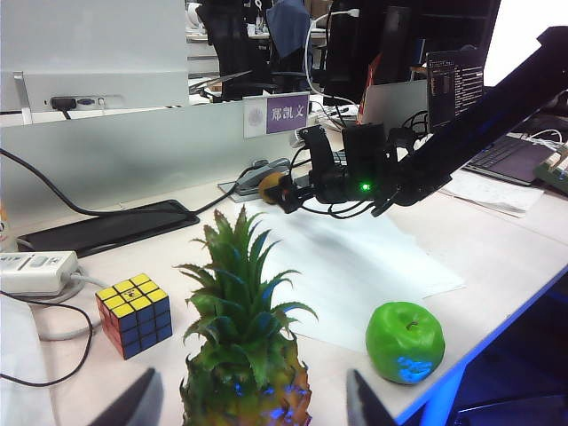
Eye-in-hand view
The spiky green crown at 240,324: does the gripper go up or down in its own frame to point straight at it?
down
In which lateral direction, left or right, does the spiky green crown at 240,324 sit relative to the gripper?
left
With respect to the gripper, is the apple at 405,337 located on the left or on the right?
right
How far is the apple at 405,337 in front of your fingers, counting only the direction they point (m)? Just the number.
0.230
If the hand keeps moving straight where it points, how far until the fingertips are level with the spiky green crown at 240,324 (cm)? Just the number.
13.7
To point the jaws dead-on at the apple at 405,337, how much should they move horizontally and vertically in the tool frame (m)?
0.120 right, 0.224 down
